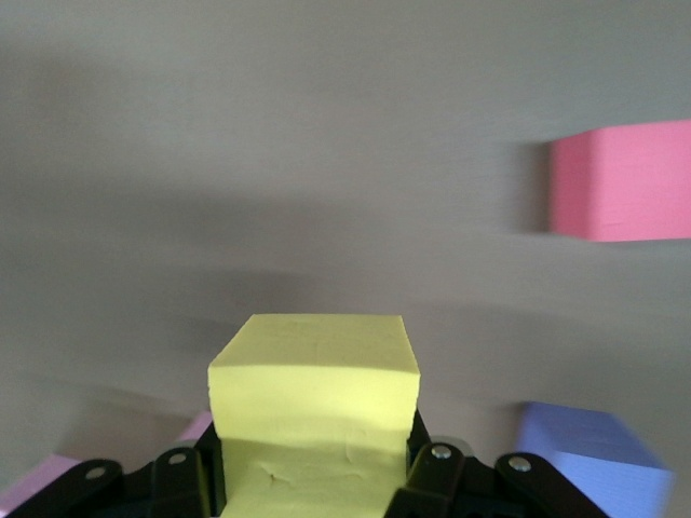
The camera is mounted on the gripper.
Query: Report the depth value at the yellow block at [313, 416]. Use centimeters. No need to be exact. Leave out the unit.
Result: 12
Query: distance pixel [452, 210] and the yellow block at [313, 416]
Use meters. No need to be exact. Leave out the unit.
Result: 0.19
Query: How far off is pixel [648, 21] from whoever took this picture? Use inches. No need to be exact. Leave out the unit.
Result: 10
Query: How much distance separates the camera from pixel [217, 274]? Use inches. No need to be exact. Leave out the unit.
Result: 12
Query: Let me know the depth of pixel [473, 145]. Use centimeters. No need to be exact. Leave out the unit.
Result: 27
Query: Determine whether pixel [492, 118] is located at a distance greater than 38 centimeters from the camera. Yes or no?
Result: No.
